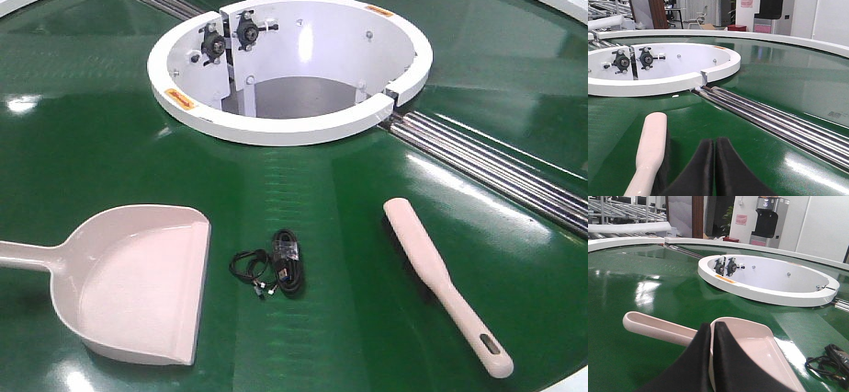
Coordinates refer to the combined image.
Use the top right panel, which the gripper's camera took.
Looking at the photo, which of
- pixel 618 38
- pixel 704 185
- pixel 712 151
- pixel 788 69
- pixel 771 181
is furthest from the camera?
pixel 618 38

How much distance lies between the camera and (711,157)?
101 millimetres

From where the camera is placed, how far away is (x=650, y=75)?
3.744 ft

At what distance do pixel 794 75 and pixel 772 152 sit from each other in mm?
488

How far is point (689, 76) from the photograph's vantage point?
67.4 cm

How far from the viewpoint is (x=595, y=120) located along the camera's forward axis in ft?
1.672

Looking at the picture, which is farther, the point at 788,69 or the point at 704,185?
the point at 788,69

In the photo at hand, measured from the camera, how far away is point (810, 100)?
635mm

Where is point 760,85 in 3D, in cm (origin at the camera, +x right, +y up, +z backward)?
(13.0, 3.9, -73.5)

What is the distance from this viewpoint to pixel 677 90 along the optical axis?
647 millimetres

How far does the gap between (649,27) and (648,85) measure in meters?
1.659

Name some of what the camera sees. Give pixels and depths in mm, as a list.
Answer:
- broom (651,147): 324 mm

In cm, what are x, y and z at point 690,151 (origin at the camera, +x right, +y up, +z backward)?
(-4.8, -9.3, -41.5)

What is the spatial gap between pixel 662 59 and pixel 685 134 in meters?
0.749

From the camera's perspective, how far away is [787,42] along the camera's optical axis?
1385 millimetres

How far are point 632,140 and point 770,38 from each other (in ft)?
3.989

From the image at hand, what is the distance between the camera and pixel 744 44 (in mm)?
1394

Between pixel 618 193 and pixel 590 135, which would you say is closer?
pixel 618 193
